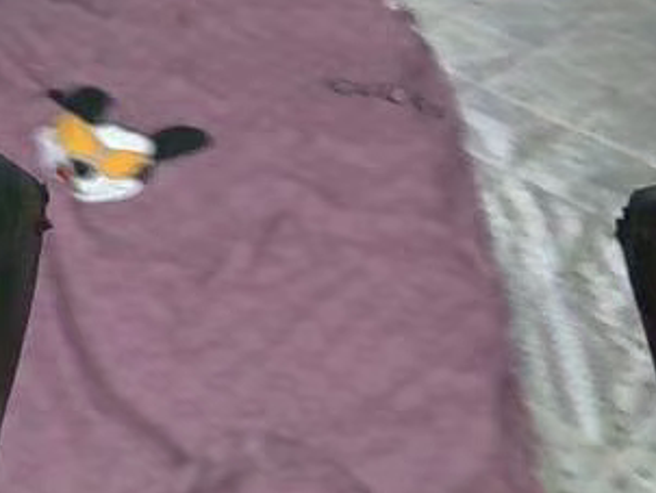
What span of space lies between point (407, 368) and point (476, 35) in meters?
0.463

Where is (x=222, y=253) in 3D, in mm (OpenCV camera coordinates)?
(-71, 4, 594)

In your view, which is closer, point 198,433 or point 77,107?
point 198,433

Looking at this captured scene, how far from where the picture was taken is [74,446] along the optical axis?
0.478m

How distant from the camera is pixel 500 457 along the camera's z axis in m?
0.488

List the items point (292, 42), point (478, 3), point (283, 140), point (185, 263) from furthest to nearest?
point (478, 3), point (292, 42), point (283, 140), point (185, 263)

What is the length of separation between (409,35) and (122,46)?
0.857ft

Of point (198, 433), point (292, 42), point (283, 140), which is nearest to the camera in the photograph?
point (198, 433)

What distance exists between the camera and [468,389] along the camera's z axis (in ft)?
1.688

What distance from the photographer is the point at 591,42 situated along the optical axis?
899 millimetres

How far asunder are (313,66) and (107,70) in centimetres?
17.8

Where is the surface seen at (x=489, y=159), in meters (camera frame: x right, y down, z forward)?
(0.131, -0.072, 0.735)

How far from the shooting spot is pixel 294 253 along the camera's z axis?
1.964ft

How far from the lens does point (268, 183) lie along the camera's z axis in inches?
25.58

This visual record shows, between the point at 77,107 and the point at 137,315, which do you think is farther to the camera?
the point at 77,107

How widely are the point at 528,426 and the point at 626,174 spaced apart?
11.51 inches

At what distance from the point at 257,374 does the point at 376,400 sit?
0.070 m

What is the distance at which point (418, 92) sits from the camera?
0.755m

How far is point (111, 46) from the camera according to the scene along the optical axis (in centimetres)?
76.9

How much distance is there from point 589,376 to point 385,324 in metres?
0.135

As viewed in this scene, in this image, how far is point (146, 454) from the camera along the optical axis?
47.9 cm

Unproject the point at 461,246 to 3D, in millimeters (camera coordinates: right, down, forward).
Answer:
(90, -1, 617)

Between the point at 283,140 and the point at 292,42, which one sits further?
the point at 292,42
